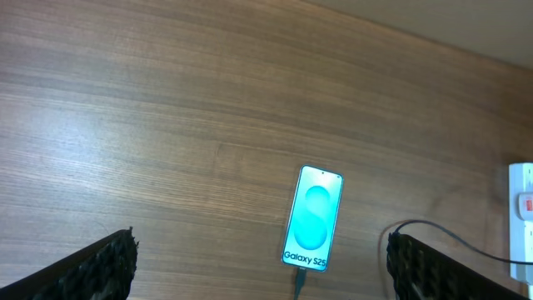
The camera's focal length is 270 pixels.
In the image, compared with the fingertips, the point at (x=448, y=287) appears lower.
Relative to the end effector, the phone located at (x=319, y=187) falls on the right.
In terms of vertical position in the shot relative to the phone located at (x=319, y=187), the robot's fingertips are further down.
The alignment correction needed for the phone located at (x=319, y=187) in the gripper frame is 0.08 m right and 0.16 m down.
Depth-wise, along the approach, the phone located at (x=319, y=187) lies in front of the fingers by 0.28 m.
